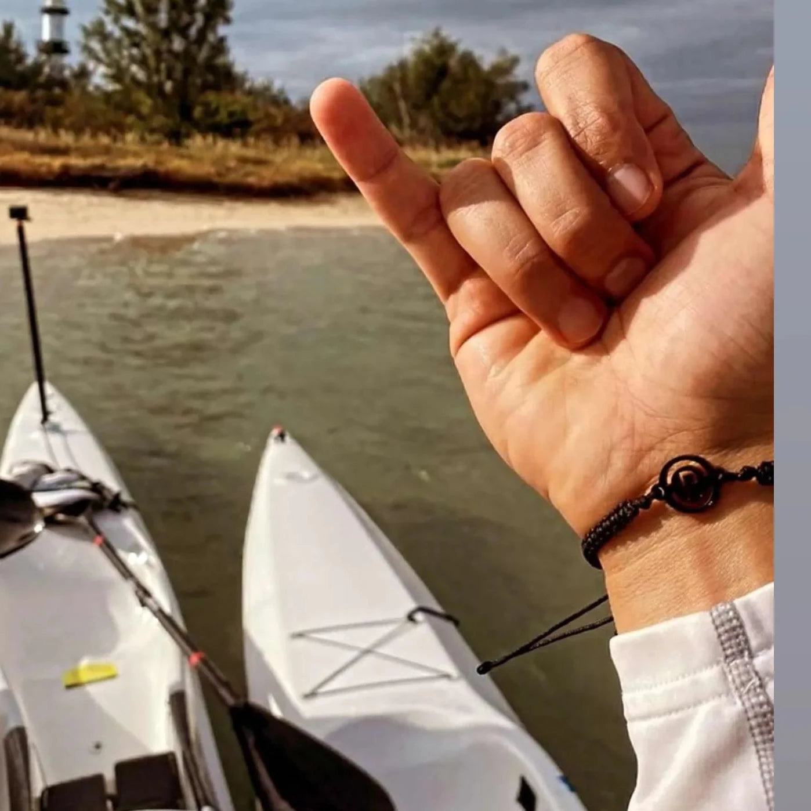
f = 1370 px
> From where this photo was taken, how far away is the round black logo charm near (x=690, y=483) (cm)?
approx. 44.9 centimeters
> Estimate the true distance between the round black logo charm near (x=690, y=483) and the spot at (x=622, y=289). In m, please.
approx. 0.076 meters
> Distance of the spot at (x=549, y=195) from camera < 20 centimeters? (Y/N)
N
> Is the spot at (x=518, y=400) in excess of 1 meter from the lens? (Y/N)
N
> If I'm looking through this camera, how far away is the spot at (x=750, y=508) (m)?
approx. 0.443 meters
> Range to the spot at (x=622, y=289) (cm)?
approx. 48.2 centimeters
